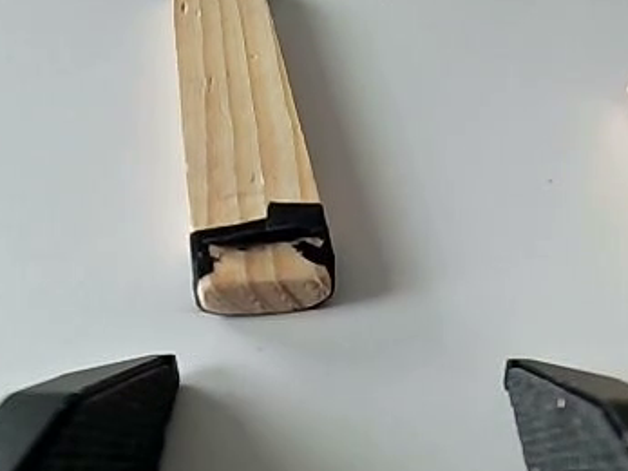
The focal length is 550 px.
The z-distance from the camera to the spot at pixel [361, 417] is 0.091 m.
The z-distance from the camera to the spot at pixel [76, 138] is 0.137 m.
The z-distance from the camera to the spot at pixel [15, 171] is 0.128 m.
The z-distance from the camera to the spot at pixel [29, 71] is 0.154 m.
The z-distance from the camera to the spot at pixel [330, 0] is 0.188 m.
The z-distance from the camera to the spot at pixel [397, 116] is 0.152 m.
